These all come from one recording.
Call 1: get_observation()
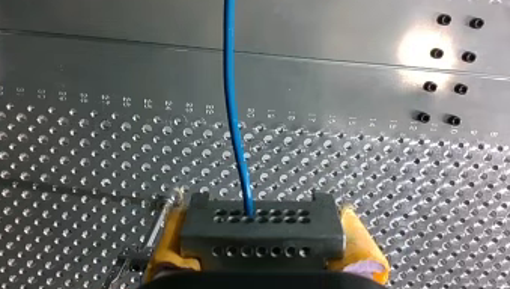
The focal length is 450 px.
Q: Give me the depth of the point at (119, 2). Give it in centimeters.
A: 41.2
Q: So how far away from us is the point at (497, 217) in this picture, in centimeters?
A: 47.3
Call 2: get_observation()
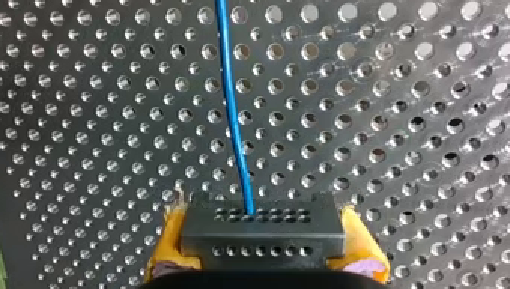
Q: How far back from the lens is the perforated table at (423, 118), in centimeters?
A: 25.4
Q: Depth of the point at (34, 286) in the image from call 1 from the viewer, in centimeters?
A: 49.1
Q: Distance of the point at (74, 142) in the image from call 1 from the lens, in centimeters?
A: 44.7
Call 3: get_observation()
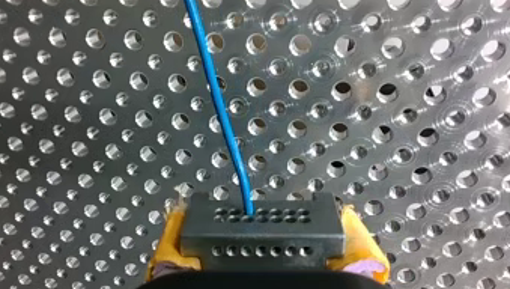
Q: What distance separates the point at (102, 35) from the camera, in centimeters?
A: 22.2
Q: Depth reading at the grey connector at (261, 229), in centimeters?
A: 11.5
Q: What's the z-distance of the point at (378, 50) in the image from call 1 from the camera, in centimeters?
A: 42.5
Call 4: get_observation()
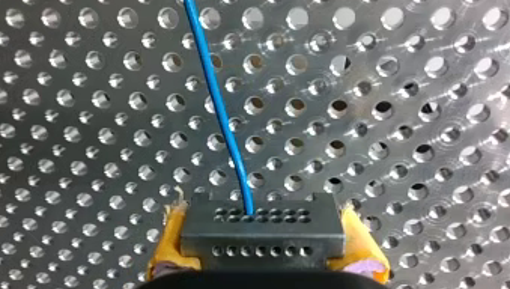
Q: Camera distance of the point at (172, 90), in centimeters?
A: 22.5
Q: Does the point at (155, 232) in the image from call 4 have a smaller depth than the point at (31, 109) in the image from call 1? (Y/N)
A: Y
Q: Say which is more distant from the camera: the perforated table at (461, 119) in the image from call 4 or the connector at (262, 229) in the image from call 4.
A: perforated table
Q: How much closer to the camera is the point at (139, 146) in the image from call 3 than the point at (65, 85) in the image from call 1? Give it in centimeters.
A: 18.9
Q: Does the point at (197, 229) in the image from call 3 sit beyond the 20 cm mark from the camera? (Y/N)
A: N
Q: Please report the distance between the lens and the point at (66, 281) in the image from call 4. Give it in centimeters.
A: 28.9
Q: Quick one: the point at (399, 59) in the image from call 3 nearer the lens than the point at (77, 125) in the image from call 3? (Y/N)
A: Y
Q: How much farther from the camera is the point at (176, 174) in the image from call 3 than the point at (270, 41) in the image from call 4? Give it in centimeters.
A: 3.8
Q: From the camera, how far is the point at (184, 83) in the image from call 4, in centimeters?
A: 22.3
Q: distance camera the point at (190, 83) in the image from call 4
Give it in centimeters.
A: 22.3
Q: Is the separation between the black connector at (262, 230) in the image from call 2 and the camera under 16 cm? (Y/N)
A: Y
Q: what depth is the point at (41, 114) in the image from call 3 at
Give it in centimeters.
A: 24.9
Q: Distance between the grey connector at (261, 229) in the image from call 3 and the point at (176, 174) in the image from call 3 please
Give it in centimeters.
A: 13.8
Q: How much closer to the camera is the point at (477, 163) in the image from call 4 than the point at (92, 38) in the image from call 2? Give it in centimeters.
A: 7.9
